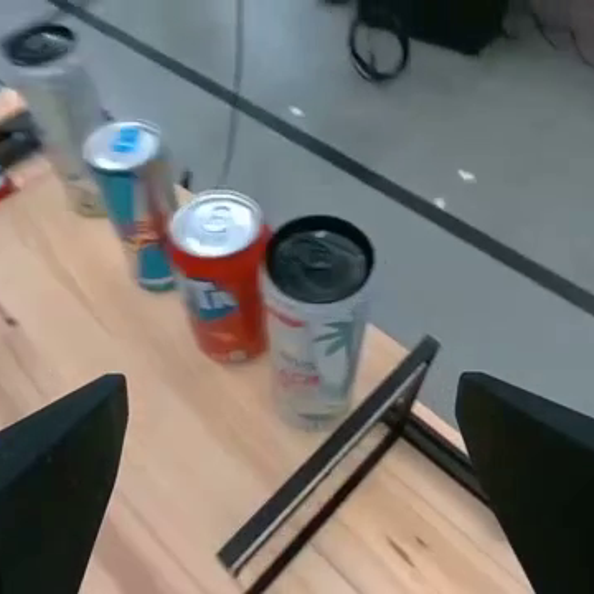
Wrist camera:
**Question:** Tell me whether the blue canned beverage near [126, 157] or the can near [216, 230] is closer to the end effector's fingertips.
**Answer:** can

